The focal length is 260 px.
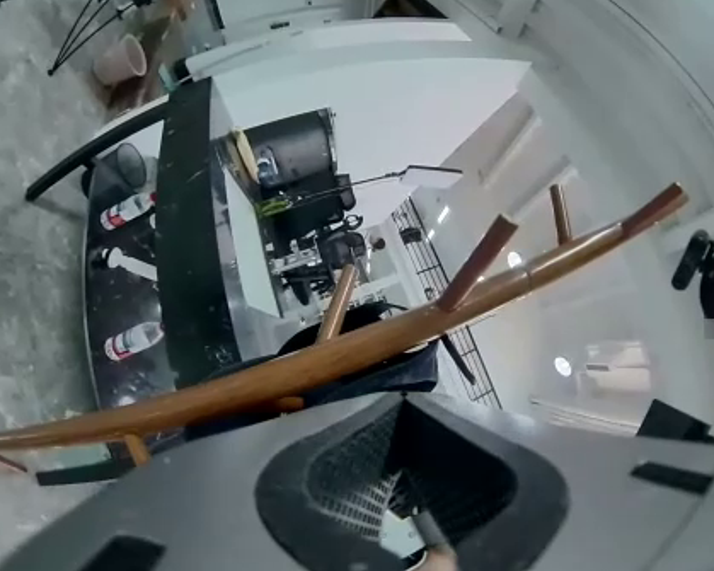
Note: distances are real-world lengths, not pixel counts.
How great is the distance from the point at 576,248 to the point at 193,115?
920 millimetres

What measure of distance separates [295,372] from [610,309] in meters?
5.706

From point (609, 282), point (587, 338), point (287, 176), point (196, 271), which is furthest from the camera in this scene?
point (587, 338)

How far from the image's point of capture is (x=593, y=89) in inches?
39.71

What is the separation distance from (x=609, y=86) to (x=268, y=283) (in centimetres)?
229.8

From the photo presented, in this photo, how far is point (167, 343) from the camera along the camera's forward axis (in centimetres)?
46.4

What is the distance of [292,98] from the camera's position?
1189 millimetres

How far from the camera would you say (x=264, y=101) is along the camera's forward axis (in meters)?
1.146

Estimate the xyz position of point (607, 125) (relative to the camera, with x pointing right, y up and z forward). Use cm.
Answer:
(165.1, 108.3, 103.6)

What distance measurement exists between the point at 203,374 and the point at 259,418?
0.314 metres

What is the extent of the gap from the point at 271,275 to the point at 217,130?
0.515 meters

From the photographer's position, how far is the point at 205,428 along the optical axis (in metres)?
0.204

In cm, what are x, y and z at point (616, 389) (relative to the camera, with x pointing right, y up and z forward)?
(510.2, -227.8, 346.1)

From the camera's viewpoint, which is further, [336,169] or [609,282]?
[609,282]

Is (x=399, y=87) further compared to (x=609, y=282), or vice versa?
(x=609, y=282)

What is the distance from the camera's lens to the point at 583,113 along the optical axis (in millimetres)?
1070

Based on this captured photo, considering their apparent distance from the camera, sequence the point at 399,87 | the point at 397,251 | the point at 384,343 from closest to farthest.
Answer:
the point at 384,343 → the point at 399,87 → the point at 397,251

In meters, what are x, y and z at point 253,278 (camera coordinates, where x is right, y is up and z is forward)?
(-0.287, 0.016, 0.702)

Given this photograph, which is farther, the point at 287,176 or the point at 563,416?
the point at 563,416

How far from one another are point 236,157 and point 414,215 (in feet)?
22.175

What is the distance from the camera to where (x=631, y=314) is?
2973mm

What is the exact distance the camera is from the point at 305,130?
1.657m

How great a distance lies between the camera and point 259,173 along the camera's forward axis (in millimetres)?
1040
